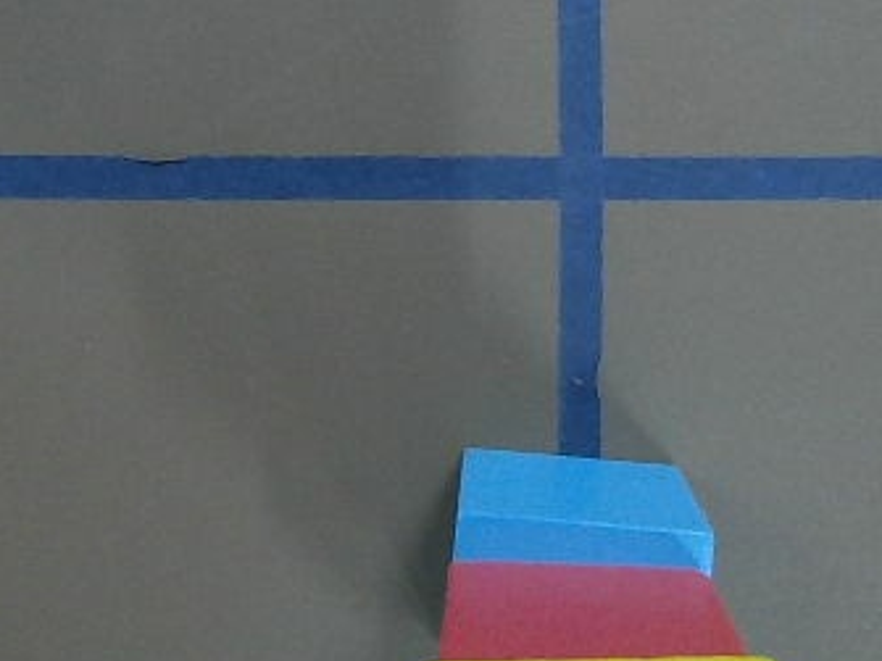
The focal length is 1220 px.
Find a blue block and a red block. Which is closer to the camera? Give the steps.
Blue block: at (538, 509), depth ~ 24.1 cm
Red block: at (509, 609), depth ~ 21.2 cm
Depths: 21.2 < 24.1
Closer: red block
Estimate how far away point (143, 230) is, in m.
0.28
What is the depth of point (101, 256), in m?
0.28
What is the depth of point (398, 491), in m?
0.28
